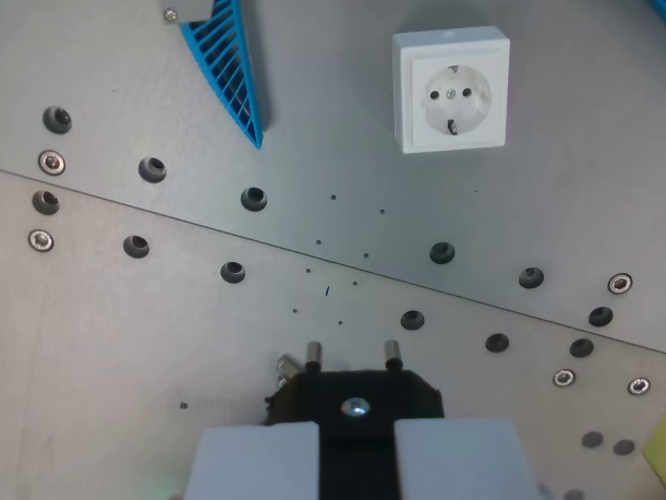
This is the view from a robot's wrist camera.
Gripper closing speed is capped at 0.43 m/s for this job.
Let me know how far beyond the white socket at column 451, row 90 the spot at pixel column 96, row 426 sits along the viewing direction. In mm, please.
It's 164 millimetres deeper.
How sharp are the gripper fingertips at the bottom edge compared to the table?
Blurrier than the table
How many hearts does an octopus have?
Three
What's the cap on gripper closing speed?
The gripper closing speed is capped at 0.43 m/s.
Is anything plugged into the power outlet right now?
No, it's empty
Can you tell if the spot at pixel column 634, row 384 is closer to the camera than the spot at pixel column 263, row 31? Yes or no?
no
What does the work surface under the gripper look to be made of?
Bare metal plate
the depth at the grey metal table at column 556, row 210? In mm, please.
Somewhere near 463 millimetres.
Quick one: depth of the spot at pixel column 69, row 285? In mm, please.
496 millimetres.
